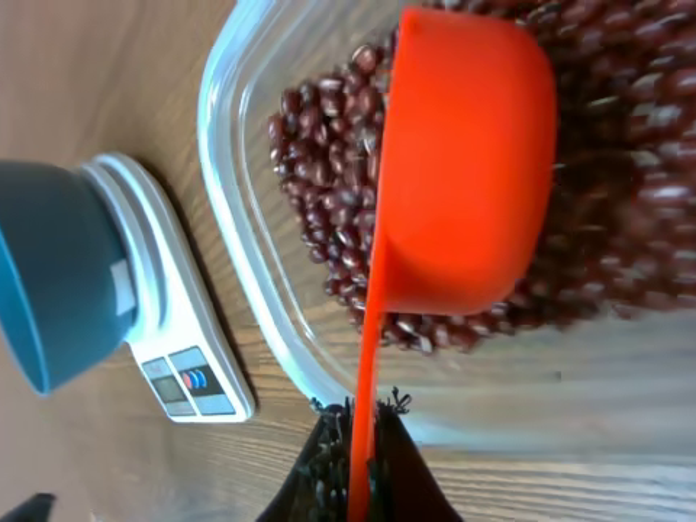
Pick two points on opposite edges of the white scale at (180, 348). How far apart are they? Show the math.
Real size ≈ 21.5 cm
Edges: (99, 155), (212, 422)
Apparent size = sqrt((212 - 99)^2 + (422 - 155)^2) = 290 px
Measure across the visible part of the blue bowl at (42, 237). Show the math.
Real size ≈ 13.9 cm
Edges: (10, 161), (93, 365)
Apparent size = sqrt((93 - 10)^2 + (365 - 161)^2) = 220 px
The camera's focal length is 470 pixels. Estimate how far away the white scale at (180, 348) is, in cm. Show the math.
Depth = focal length * real size / apparent size = 470 * 21.5 / 290 = 34.8 cm
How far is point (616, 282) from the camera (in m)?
0.11
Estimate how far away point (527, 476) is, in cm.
18.9
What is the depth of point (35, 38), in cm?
44.5
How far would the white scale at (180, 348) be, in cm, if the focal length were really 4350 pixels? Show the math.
Depth = focal length * real size / apparent size = 4350 * 21.5 / 290 = 322.5 cm
